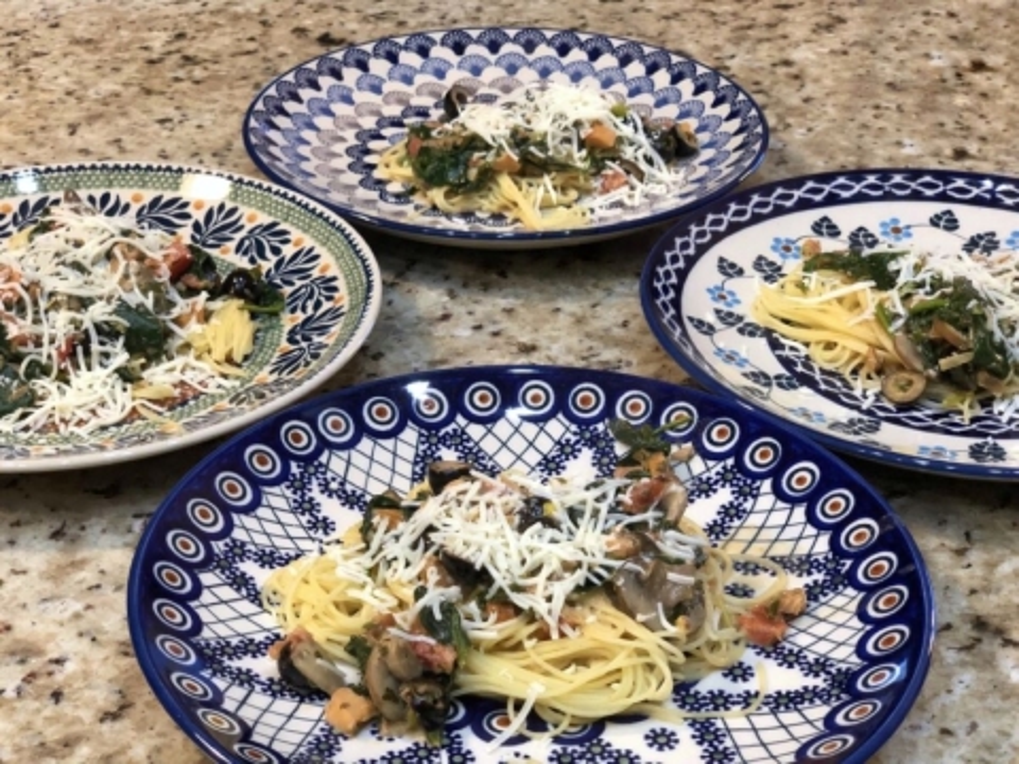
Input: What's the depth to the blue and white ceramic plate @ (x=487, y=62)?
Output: 1109 millimeters
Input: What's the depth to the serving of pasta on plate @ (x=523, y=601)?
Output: 637 millimeters
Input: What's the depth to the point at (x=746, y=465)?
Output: 720 millimeters
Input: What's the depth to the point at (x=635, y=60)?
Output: 1088 millimeters
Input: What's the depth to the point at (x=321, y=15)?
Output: 1268 millimeters
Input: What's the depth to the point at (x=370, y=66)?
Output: 1086 millimeters
